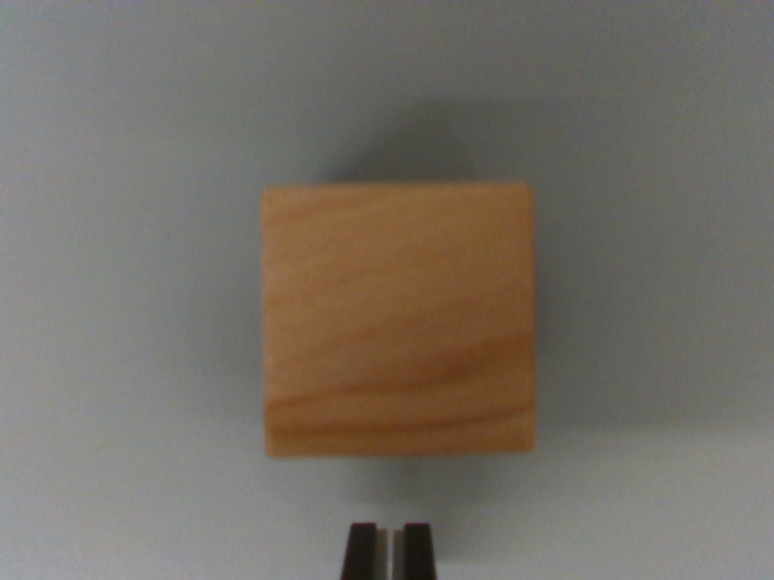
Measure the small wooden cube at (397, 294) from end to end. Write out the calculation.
True span ≈ 4.3 cm
Opposite edges: (397, 184), (397, 453)
Span in the image = 453 - 184 = 269 px
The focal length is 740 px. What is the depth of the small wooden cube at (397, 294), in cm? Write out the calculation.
Distance = focal length · true span / span in the image = 740 · 4.3 / 269 = 11.8 cm
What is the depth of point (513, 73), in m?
0.155
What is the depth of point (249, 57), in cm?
15.4
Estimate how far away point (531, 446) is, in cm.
11.9
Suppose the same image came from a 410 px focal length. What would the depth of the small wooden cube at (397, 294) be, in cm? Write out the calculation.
Distance = focal length · true span / span in the image = 410 · 4.3 / 269 = 6.6 cm
